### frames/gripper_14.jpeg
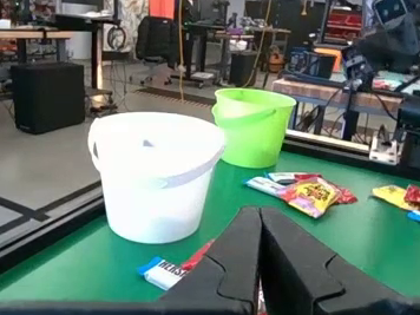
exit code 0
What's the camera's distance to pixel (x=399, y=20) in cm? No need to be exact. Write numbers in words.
Fifty-two centimetres
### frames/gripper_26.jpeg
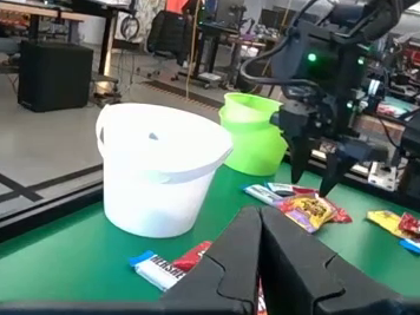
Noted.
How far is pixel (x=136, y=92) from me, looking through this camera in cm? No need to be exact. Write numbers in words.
Four hundred fifty centimetres
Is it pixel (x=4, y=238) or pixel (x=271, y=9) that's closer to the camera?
Pixel (x=4, y=238)
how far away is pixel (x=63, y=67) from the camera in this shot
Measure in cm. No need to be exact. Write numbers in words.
Three hundred fifty-two centimetres
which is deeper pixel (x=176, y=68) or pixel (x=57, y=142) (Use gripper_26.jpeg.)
Pixel (x=176, y=68)
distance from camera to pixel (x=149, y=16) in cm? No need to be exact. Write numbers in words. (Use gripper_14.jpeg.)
Four hundred eighty-eight centimetres
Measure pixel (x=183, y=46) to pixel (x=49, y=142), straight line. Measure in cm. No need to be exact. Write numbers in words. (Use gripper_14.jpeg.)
Two hundred thirty-seven centimetres
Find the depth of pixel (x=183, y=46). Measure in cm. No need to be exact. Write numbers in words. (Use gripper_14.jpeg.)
Five hundred one centimetres
